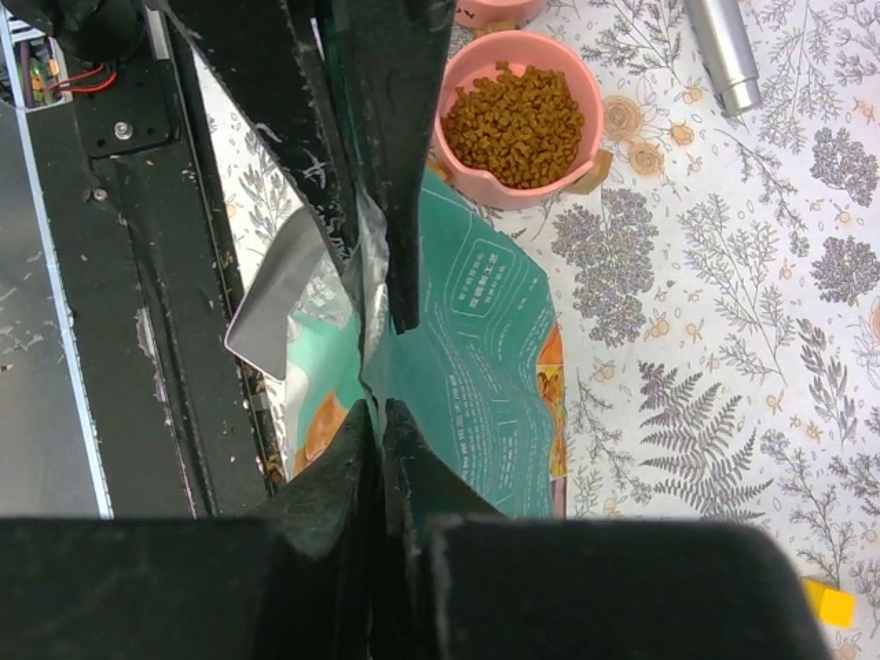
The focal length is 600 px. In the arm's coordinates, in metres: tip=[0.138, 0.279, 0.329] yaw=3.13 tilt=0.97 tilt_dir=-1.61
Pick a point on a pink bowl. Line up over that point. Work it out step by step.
Pink bowl: at (513, 47)
Where the gripper would land: (371, 399)
Gap right in the picture: about 0.109 m
Gap up in the picture: about 0.267 m
Picture right, in the arm's axes = (cos(yaw), sin(yaw)) = (cos(3.13), sin(3.13)) = (-1.000, 0.012)
Picture up, in the arm's axes = (-sin(yaw), cos(yaw)) = (-0.012, -1.000)
Move = gap right * picture right + gap up * picture up = 0.109 * (-1.000, 0.012) + 0.267 * (-0.012, -1.000) = (-0.112, -0.266) m
Goal = tip + move = (0.138, 0.279) + (-0.112, -0.266) = (0.026, 0.013) m
Distance to move = sqrt((-0.112)^2 + (-0.266)^2) = 0.289 m
Lined up to begin with (within 0.02 m)? 0.289 >= 0.02, so no
